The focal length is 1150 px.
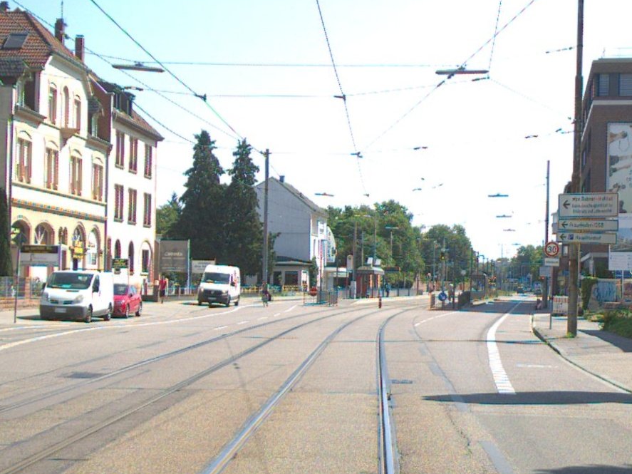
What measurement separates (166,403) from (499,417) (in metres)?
4.17

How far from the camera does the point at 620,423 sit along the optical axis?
13064 millimetres

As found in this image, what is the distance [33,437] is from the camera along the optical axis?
36.3 ft

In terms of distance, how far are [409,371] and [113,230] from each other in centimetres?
5744

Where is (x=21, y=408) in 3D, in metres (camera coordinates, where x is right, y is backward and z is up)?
(-3.44, -13.80, -1.92)

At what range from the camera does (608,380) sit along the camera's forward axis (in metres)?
19.5

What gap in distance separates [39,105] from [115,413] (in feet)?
169

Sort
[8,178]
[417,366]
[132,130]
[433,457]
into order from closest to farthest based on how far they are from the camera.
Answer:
[433,457], [417,366], [8,178], [132,130]

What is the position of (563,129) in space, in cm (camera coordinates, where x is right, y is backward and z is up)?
(833, -3835, 346)

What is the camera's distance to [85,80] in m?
69.6

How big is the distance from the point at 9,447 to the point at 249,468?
2401 millimetres

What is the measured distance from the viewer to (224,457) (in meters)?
10.0

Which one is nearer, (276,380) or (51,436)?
(51,436)

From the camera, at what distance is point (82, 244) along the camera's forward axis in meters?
69.5

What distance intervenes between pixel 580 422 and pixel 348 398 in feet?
11.7

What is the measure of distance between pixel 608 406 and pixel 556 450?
14.9 feet

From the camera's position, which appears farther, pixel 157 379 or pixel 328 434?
pixel 157 379

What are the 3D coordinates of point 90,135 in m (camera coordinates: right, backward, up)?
(-13.51, -71.47, 5.78)

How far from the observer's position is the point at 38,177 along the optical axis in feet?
205

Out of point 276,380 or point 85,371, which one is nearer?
point 276,380

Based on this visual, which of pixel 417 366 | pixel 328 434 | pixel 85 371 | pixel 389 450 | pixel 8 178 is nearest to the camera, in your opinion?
pixel 389 450

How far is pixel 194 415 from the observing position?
13.2 m

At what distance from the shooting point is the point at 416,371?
20371mm
